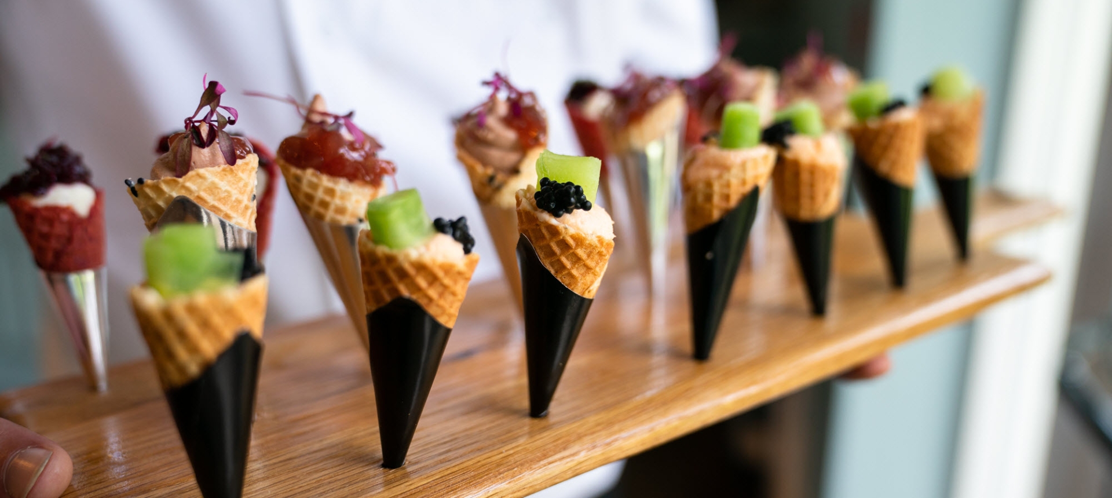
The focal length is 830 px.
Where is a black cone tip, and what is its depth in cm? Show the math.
Position in the image: (546, 326)
Edges: (528, 239), (546, 414)
Size in pixels = √((546 − 528)² + (414 − 239)²) = 176 px
Physical size ≈ 5.5 cm
Distance from the camera = focal length × physical size ÷ size in pixels = 830 × 5.5 ÷ 176 = 25.9 cm
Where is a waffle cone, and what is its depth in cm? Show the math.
Position in the image: (197, 326)
Edges: (147, 345), (266, 300)
Size in pixels = √((266 − 147)² + (345 − 300)²) = 127 px
Physical size ≈ 3.0 cm
Distance from the camera = focal length × physical size ÷ size in pixels = 830 × 3.0 ÷ 127 = 19.6 cm
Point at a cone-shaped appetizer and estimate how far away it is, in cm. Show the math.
Position in the image: (410, 307)
Edges: (397, 467), (417, 193)
Size in pixels = √((417 − 397)² + (467 − 193)²) = 275 px
Physical size ≈ 7.4 cm
Distance from the camera = focal length × physical size ÷ size in pixels = 830 × 7.4 ÷ 275 = 22.3 cm
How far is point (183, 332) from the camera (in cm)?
19.4
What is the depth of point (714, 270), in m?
0.31
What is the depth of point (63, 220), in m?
0.27
